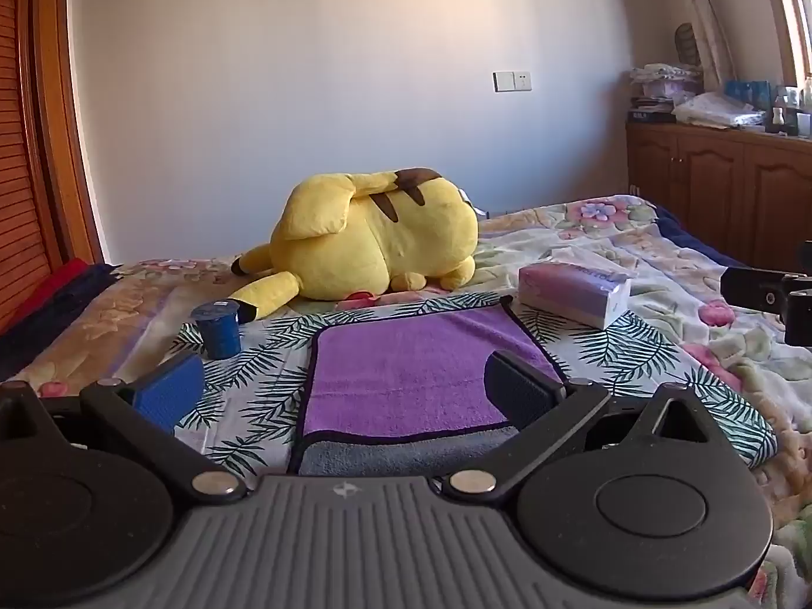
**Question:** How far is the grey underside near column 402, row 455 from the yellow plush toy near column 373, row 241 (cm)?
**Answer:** 45.7

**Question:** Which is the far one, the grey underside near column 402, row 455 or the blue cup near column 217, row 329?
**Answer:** blue cup

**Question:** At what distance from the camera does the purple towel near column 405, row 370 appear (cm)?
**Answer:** 47.8

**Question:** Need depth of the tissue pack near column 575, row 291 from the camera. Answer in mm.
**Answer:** 519

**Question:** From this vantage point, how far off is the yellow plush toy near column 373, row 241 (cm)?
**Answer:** 74.7

